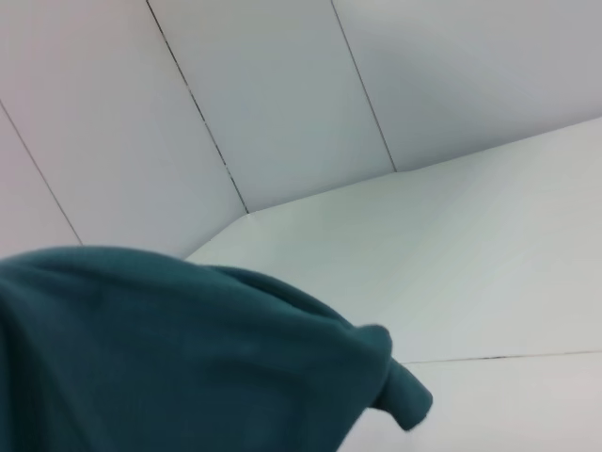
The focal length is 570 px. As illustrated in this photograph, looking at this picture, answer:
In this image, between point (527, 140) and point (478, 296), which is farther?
point (527, 140)

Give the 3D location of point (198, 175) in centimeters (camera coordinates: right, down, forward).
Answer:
(-22.9, -11.3, 122.0)

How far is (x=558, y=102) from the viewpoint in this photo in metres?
0.889

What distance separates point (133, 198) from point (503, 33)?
0.708 meters

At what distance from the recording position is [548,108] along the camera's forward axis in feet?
2.949

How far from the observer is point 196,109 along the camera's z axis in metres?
1.233

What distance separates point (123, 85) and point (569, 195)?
0.824 m

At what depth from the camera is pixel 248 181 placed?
1259 mm

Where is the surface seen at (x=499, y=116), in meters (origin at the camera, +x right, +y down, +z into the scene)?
(0.316, -0.183, 0.938)

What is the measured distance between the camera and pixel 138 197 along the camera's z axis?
1.100 metres

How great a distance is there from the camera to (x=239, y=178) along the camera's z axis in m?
1.269

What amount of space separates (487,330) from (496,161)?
18.84 inches

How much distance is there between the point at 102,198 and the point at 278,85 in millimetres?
396

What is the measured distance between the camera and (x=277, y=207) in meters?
1.226

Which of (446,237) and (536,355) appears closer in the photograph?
(536,355)

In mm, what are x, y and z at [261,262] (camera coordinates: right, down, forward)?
(-72, 54, 909)

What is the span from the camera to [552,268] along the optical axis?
515 mm

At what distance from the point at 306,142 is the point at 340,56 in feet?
0.618

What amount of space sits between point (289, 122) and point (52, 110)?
0.430 meters

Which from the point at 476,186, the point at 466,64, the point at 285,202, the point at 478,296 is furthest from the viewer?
the point at 285,202

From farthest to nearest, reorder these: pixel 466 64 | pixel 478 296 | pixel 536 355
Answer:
1. pixel 466 64
2. pixel 478 296
3. pixel 536 355

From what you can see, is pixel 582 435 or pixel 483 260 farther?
pixel 483 260

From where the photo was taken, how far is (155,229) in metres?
1.122
